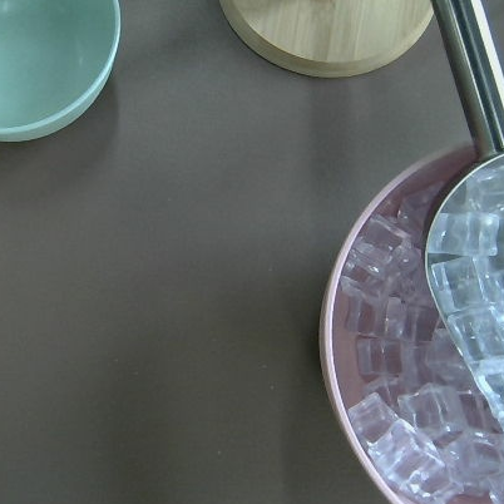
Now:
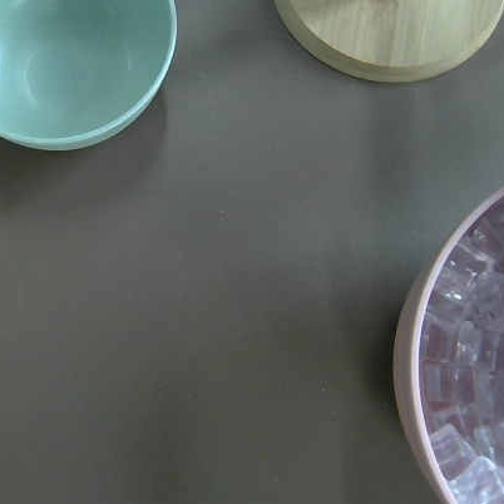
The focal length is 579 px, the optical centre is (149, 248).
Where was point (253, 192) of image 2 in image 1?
[199, 181]
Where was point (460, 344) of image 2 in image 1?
[388, 319]
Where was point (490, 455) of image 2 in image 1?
[412, 420]
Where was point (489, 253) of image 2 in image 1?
[409, 231]
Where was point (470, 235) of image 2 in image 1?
[394, 215]
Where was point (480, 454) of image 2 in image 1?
[400, 418]
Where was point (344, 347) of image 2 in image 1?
[284, 326]
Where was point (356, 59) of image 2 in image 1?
[296, 56]
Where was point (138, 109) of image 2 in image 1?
[83, 100]
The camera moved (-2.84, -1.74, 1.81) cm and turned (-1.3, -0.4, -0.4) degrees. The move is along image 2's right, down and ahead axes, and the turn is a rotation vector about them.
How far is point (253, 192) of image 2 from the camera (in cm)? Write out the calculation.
Match in image 1: (199, 181)
Lens distortion: small
Without the rotation = (199, 181) rotated by (1.3, 0.4, 0.4) degrees = (204, 168)
Disparity in x = 204 - 253 = -49 px
Pixels from centre = 204 - 149 = 55 px
Depth = (focal length · move right - pixels from centre · move ahead) / disparity = (579 · (-2.84) - 55 · 1.81) / (-49) = (-1644.36 - 99.55) / (-49) = -1743.91 / (-49) = 35.6 cm
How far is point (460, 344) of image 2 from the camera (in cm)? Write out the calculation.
Match in image 1: (388, 319)
Lens distortion: small
Without the rotation = (388, 319) rotated by (1.3, 0.4, 0.4) degrees = (392, 308)
Disparity in x = 392 - 460 = -68 px
Pixels from centre = 392 - 149 = 243 px
Depth = (focal length · move right - pixels from centre · move ahead) / disparity = (579 · (-2.84) - 243 · 1.81) / (-68) = (-1644.36 - 439.83) / (-68) = -2084.19 / (-68) = 30.6 cm
